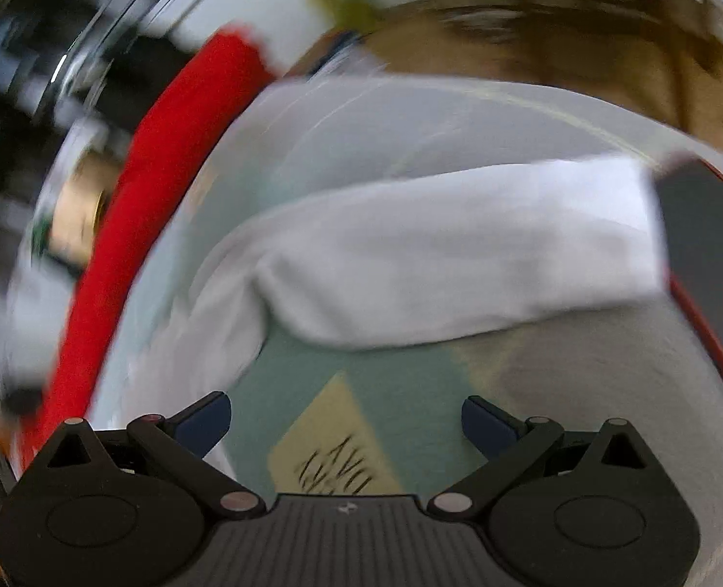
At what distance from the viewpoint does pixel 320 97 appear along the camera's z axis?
42.5 centimetres

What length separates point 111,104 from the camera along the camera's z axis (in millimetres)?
1018

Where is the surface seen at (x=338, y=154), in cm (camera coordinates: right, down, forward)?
(-2.0, -12.7, 31.2)

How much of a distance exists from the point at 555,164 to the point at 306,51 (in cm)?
236.7

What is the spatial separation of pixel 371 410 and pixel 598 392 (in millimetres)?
109

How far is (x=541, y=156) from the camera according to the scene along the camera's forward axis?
0.612 ft

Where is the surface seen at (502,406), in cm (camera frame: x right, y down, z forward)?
(5.9, 4.7, 13.8)

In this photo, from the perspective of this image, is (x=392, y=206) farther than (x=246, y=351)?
No

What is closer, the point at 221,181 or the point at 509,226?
the point at 509,226

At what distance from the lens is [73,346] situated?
637 millimetres

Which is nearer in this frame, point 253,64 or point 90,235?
point 253,64

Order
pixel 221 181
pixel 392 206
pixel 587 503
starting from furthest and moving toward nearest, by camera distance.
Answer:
pixel 221 181 > pixel 392 206 > pixel 587 503

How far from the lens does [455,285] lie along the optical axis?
0.582 ft

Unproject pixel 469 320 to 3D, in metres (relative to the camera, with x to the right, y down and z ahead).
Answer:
(0.051, 0.012, 0.164)

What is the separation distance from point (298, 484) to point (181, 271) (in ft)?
1.307

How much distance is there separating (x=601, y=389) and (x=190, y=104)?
0.715 metres

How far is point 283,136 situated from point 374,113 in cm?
15.2

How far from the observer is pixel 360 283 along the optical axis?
0.708 feet

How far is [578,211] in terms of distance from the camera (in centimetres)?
15.3

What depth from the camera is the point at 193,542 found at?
0.139ft

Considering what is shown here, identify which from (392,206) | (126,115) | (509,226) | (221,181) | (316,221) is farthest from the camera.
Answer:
(126,115)

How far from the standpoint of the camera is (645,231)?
0.423ft

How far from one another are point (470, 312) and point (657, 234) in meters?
0.102
